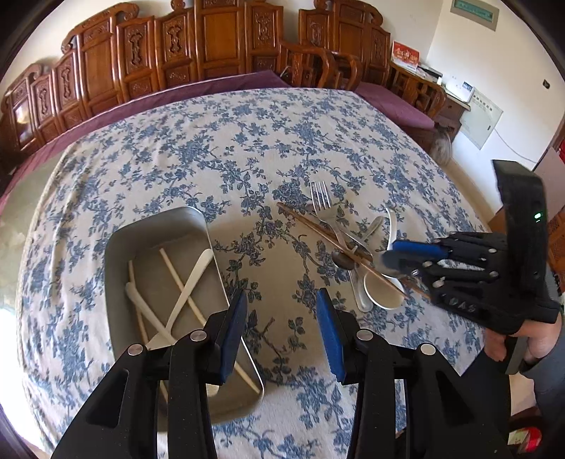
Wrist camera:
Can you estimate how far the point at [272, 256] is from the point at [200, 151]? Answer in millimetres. 241 mm
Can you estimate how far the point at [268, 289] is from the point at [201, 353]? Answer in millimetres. 161 mm
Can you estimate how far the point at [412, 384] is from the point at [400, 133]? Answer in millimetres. 618 mm
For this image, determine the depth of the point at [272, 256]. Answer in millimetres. 252 mm
